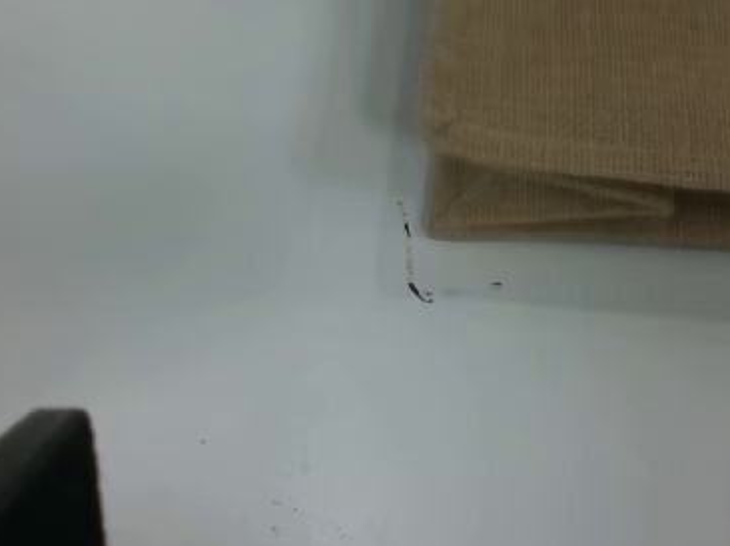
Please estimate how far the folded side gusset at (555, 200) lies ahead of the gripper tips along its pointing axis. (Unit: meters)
approximately 0.218 m
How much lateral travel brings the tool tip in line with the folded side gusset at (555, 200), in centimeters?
right by 3.9 cm
